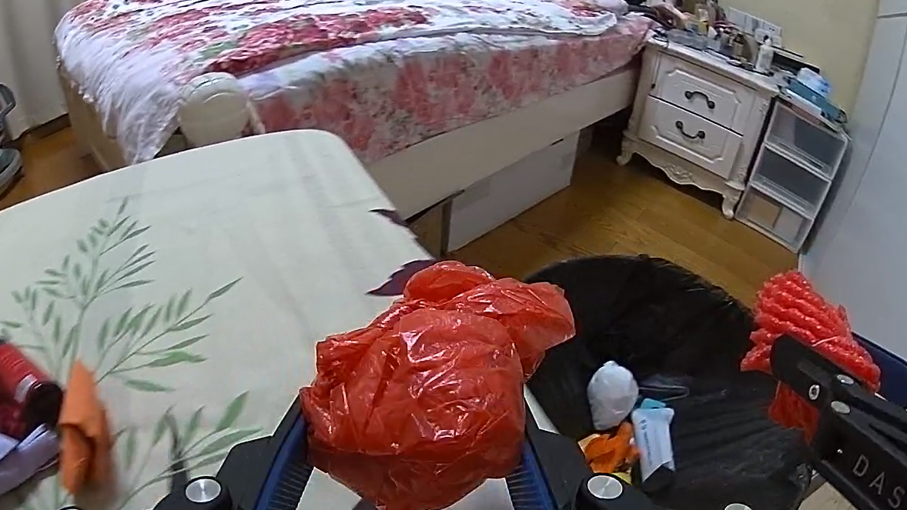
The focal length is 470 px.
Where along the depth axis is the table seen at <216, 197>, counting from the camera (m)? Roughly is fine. 0.31 m
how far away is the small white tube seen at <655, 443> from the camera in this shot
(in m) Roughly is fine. 0.33 m
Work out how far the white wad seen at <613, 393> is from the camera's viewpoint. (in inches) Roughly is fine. 15 in
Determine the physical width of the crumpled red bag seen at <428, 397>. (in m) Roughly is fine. 0.05 m
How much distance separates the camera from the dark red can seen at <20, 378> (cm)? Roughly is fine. 16 cm
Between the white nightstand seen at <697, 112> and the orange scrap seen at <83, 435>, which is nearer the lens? the orange scrap
